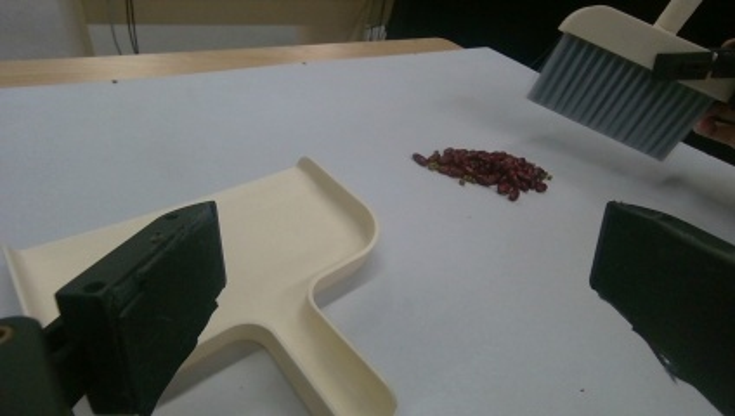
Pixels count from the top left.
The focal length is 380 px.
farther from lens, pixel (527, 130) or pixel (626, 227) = Pixel (527, 130)
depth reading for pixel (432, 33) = 53.8 inches
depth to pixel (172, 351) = 2.7 inches
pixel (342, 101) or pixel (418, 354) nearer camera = Pixel (418, 354)
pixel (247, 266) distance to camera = 8.3 inches
